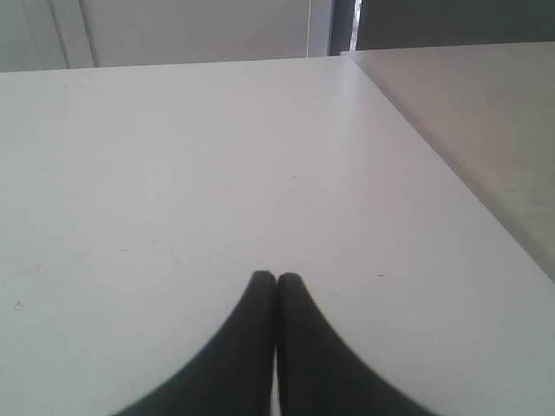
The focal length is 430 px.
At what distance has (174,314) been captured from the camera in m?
0.30

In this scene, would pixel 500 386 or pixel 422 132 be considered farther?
pixel 422 132

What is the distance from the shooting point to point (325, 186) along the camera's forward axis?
0.42m

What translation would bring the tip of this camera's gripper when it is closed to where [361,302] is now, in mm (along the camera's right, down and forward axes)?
(59, 48, 186)

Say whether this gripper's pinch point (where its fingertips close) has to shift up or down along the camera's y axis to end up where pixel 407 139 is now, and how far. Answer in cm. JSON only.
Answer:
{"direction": "up", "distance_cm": 8.7}

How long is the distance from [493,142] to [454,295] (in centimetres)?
25.8

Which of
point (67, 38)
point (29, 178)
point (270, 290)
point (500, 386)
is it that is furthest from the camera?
point (67, 38)

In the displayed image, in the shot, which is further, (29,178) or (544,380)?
(29,178)

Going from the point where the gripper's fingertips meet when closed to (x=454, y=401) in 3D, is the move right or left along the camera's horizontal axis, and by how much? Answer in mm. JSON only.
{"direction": "right", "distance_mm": 101}

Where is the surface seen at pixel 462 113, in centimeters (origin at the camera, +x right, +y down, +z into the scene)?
(24.0, -9.5, 55.5)

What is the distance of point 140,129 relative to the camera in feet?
1.68

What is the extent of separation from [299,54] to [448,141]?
50.8cm

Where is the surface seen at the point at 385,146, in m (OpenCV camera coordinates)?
(0.121, -0.046, 0.474)

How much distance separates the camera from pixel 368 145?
1.564 feet

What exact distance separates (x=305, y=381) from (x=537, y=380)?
0.854 ft

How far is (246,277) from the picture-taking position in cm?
32.6

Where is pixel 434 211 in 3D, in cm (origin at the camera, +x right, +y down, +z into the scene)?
(14.1, 2.2, 38.4)

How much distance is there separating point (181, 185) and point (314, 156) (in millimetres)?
143

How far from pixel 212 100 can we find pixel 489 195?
352 millimetres

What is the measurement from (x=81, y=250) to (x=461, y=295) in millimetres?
298

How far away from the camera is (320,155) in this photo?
1.515ft

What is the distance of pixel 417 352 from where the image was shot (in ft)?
0.90

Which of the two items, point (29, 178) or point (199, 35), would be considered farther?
point (199, 35)

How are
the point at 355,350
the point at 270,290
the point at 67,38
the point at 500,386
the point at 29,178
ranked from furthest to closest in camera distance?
the point at 67,38 > the point at 29,178 > the point at 500,386 > the point at 270,290 > the point at 355,350

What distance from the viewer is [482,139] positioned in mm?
501

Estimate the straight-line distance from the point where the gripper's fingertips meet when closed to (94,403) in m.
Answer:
0.20

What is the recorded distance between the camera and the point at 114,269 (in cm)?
33.6
